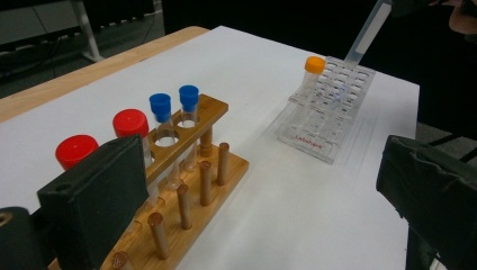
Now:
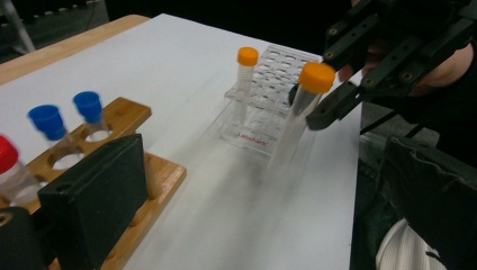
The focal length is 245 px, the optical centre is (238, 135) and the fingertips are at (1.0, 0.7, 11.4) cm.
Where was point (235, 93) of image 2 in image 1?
[298, 98]
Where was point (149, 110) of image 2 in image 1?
[227, 107]
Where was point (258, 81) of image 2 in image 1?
[317, 89]
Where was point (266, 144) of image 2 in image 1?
[321, 147]
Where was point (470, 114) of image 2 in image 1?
out of view
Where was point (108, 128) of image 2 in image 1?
[197, 118]
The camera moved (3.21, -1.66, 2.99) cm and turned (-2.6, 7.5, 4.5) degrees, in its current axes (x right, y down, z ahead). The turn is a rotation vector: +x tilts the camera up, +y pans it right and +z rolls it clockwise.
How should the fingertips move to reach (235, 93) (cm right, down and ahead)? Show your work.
Match in image 1: (298, 98)
Lens distortion: small
Without the rotation = (298, 98) rotated by (2.6, -7.5, -4.5) degrees = (262, 84)
Shift in x = 262 - 235 = 27 px
Pixels from centre = 262 - 238 = 24 px
Depth = (focal length * move right - pixels from centre * move ahead) / shift = (245 * 3.21 - 24 * 2.99) / 27 = (786.45 - 71.76) / 27 = 714.69 / 27 = 26.5 cm
Right of the camera = (x - centre x) * depth / focal length = (235 - 238) * 26.5 / 245 = -0.3 cm
Down from the camera = (y - centre y) * depth / focal length = (93 - 135) * 26.5 / 245 = -4.5 cm
From the fingertips = (right, down, depth) - fingertips = (-0.3, -4.5, 26.5) - (1.0, 0.7, 11.4) = (-1.3, -5.2, 15.1) cm
Is that point where the fingertips would close? no
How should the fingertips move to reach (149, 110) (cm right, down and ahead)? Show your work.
Match in image 1: (227, 107)
Lens distortion: small
Without the rotation = (227, 107) rotated by (2.6, -7.5, -4.5) degrees = (192, 97)
Shift in x = 192 - 149 = 43 px
Pixels from centre = 192 - 238 = -46 px
Depth = (focal length * move right - pixels from centre * move ahead) / shift = (245 * 3.21 - (-46) * 2.99) / 43 = (786.45 - (-137.54)) / 43 = 923.99 / 43 = 21.5 cm
Right of the camera = (x - centre x) * depth / focal length = (149 - 238) * 21.5 / 245 = -7.8 cm
Down from the camera = (y - centre y) * depth / focal length = (110 - 135) * 21.5 / 245 = -2.2 cm
From the fingertips = (right, down, depth) - fingertips = (-7.8, -2.2, 21.5) - (1.0, 0.7, 11.4) = (-8.8, -2.9, 10.1) cm
Is that point where the fingertips would close? no
